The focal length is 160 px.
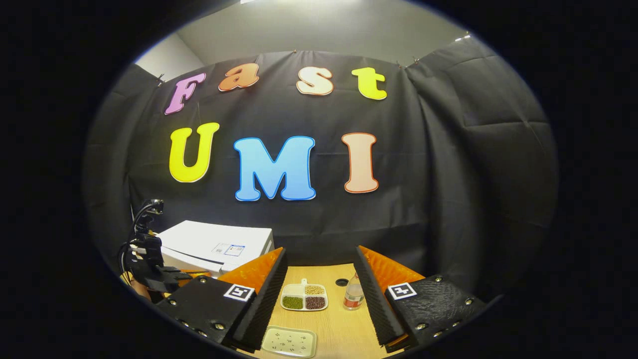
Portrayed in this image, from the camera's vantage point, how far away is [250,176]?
580mm

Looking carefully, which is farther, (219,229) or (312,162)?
(312,162)

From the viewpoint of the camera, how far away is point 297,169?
60.3 cm

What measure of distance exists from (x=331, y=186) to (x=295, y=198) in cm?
15.3

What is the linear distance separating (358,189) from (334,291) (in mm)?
467

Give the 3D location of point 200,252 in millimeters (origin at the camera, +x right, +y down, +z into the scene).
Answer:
(-321, 210, 295)

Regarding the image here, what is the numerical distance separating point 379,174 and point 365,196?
125mm

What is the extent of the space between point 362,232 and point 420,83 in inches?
36.39

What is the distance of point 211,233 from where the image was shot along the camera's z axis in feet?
1.365

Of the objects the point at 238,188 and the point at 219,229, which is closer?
the point at 219,229

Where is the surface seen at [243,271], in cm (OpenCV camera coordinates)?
(-5.7, 7.6, 9.2)

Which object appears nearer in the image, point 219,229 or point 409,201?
point 219,229

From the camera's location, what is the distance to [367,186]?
0.637 meters

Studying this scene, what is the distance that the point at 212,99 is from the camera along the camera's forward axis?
530 mm

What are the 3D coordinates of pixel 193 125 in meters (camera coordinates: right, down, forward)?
(-0.590, -0.307, 0.518)

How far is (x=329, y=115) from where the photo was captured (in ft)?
2.010

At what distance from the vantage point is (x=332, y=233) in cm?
62.6

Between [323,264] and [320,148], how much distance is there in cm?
56.3

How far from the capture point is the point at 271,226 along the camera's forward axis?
1.959ft

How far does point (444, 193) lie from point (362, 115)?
53.1 centimetres

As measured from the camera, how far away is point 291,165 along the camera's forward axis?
60.0cm
